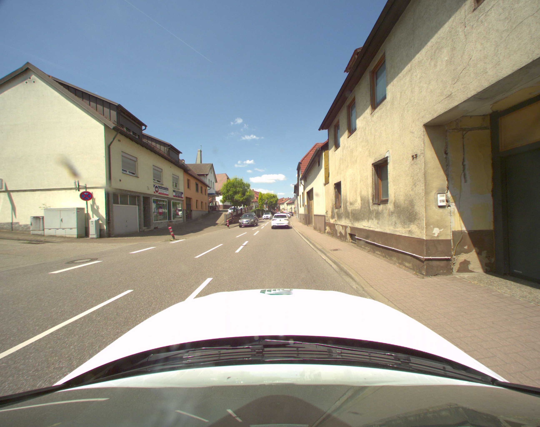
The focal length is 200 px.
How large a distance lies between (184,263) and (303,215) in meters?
19.7

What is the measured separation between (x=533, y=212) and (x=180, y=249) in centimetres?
1050

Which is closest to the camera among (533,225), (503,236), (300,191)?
(533,225)

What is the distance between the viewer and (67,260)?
7.49 meters

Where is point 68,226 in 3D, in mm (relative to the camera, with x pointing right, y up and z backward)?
(-12171, -809, -11952)

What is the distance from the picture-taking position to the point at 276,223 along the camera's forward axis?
18.3 meters

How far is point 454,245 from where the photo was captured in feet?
13.5

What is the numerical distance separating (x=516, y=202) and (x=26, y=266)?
1303 cm

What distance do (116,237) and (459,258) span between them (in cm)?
1693

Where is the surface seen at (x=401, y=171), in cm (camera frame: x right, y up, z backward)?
(301, 96, -476)

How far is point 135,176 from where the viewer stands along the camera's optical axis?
15821 mm

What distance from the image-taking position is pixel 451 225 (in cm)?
415

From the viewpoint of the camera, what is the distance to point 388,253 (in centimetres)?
537

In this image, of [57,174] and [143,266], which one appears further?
[57,174]

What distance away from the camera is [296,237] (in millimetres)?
12251

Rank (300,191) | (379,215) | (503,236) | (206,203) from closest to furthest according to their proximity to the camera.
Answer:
(503,236), (379,215), (300,191), (206,203)

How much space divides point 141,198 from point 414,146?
18423 millimetres

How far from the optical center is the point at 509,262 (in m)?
3.88

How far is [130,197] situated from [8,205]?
250 inches

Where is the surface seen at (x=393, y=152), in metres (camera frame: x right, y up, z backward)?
(3.01, 1.49, -5.09)

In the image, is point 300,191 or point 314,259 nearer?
point 314,259

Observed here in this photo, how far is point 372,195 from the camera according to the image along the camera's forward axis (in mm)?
6234

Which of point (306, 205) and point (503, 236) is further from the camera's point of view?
point (306, 205)
